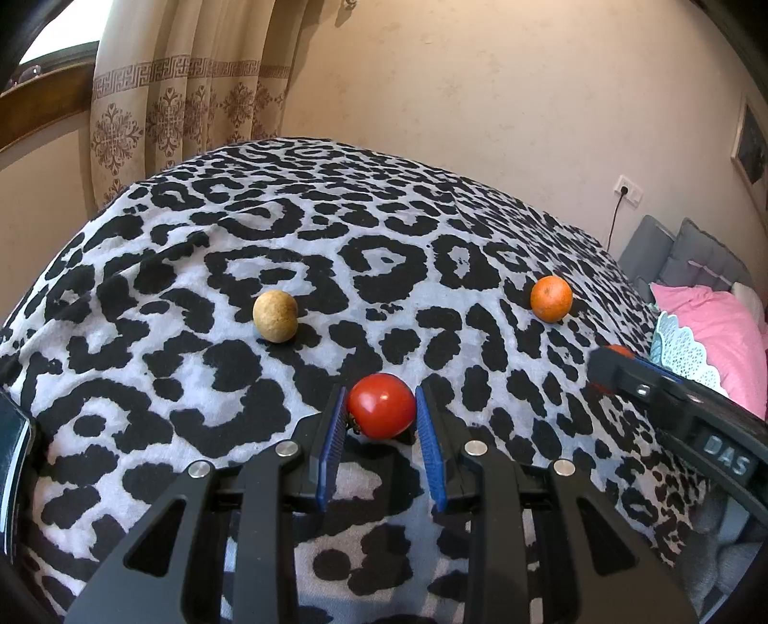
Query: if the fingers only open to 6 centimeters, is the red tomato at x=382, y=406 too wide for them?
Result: no
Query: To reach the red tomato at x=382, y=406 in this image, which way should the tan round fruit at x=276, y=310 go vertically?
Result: down
